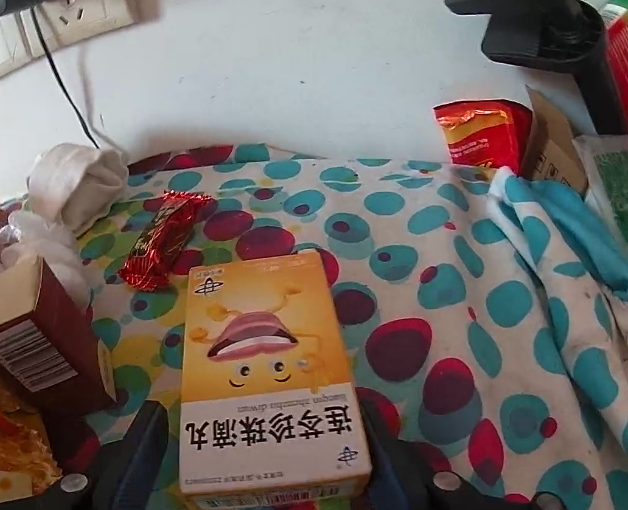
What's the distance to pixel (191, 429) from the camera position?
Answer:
0.086 m
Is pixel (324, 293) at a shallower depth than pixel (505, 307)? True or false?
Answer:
true
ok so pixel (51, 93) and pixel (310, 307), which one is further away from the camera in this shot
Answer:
pixel (51, 93)
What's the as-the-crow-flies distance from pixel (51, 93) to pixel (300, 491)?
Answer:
0.299 m
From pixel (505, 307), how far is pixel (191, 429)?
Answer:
0.140 m
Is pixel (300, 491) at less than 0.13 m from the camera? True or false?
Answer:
true
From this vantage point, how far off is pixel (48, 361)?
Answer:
0.096 m
